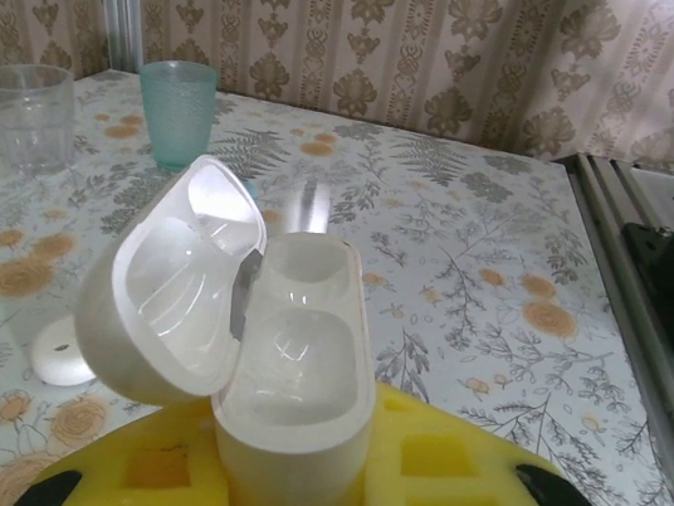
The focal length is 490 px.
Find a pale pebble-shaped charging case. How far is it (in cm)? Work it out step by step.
Location: (288, 380)
Edge pixels: (137, 217), (364, 461)
Span in the image = sqrt((364 - 137)^2 + (461 - 217)^2) = 333 px
Physical span ≈ 4.3 cm
Depth = focal length * physical span / span in the image = 490 * 4.3 / 333 = 6.3 cm
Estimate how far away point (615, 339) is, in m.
0.363
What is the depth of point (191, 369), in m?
0.058
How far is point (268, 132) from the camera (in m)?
0.638
